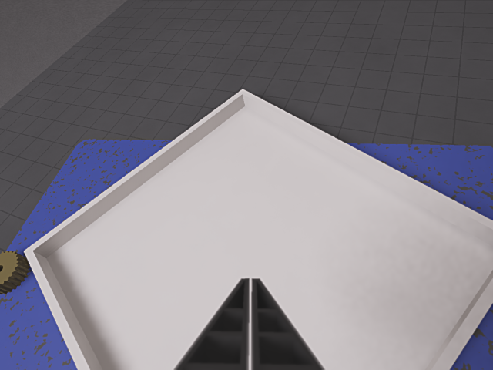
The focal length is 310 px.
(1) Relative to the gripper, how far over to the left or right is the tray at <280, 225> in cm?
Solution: Right by 2.2 cm
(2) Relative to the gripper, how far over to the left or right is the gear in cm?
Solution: Left by 18.4 cm
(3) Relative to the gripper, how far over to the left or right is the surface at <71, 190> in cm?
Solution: Left by 17.3 cm
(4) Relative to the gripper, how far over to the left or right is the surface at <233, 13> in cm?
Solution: Left by 2.7 cm
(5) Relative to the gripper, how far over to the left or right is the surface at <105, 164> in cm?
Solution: Left by 14.6 cm
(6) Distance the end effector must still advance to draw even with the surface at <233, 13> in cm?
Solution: 37.2 cm
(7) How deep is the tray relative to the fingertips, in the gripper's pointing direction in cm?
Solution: 11.4 cm
